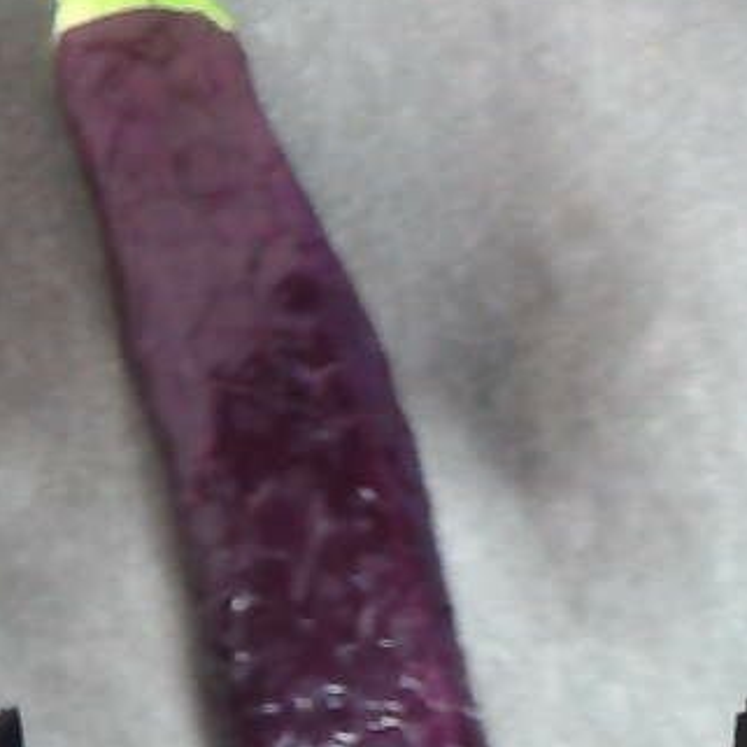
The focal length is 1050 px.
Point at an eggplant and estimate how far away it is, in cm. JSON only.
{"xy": [319, 645], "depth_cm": 14.2}
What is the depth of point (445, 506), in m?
0.175
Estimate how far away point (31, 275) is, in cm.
16.2
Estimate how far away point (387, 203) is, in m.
0.169
